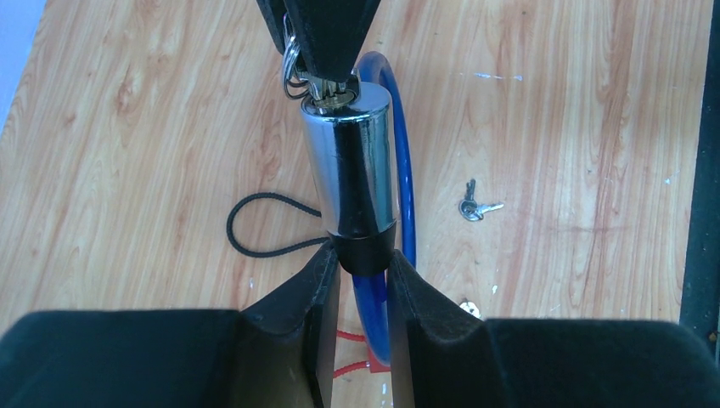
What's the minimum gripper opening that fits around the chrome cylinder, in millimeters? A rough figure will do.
Approx. 21 mm.
